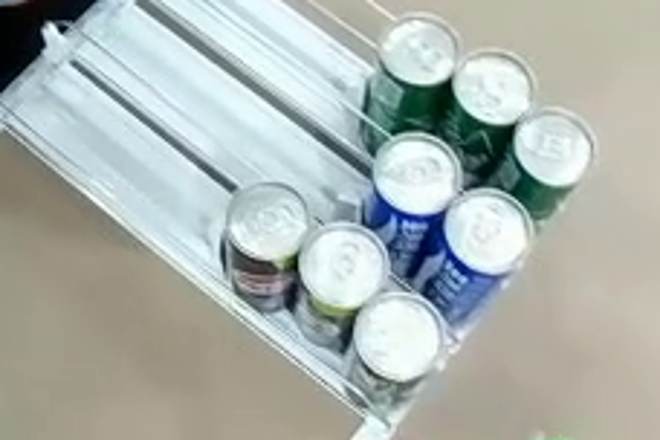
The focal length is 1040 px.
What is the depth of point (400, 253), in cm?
65.6
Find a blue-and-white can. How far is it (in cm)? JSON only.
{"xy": [487, 230], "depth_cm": 58.8}
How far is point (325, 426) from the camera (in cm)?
68.4
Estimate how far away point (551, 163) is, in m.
0.607
